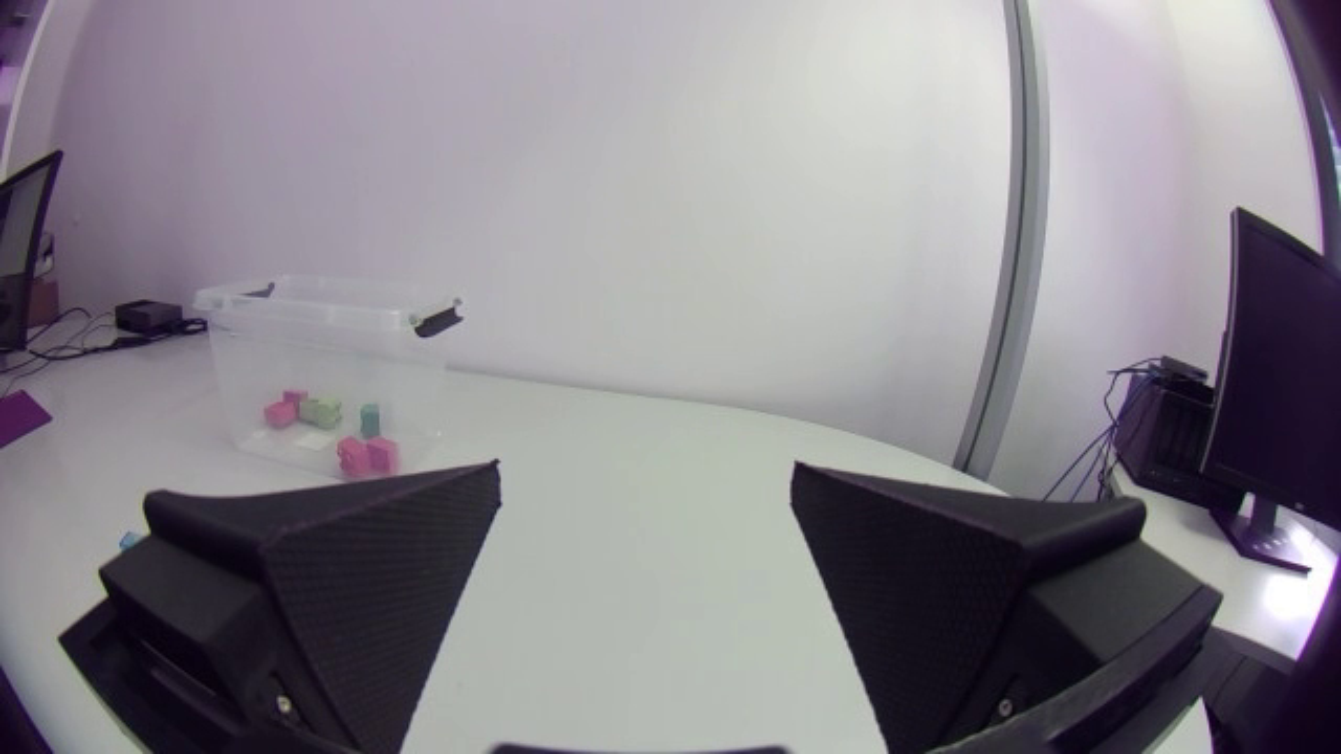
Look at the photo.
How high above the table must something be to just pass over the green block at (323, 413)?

3.3 inches

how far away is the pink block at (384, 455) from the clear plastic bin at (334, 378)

3.5 inches

